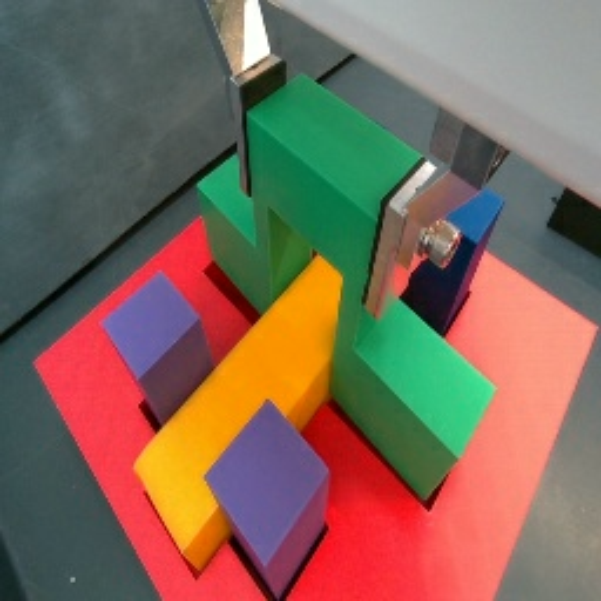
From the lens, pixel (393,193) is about 11.1 centimeters away.
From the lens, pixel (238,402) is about 16.4 centimeters away.
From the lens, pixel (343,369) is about 17.2 centimeters away.
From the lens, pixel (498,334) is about 20.8 centimeters away.
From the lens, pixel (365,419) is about 17.8 centimeters away.
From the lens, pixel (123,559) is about 20.8 centimeters away.
